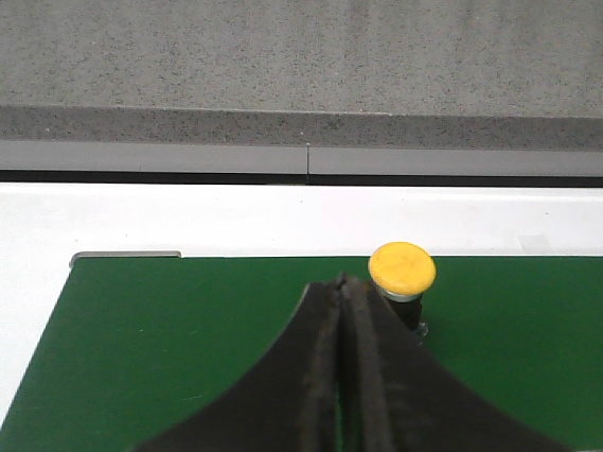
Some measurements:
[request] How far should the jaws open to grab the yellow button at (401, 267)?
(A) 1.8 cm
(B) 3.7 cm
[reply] (B) 3.7 cm
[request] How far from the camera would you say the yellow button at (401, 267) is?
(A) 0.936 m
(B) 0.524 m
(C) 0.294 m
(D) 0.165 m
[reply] (C) 0.294 m
